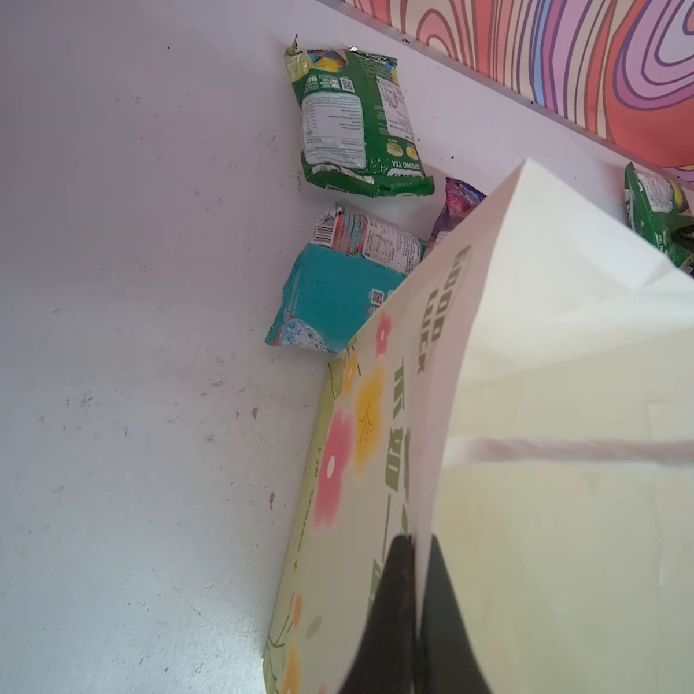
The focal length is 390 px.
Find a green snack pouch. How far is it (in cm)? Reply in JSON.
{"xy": [358, 157], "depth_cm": 35.6}
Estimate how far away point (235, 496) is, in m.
0.286
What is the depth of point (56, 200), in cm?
28.2
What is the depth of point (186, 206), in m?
0.317
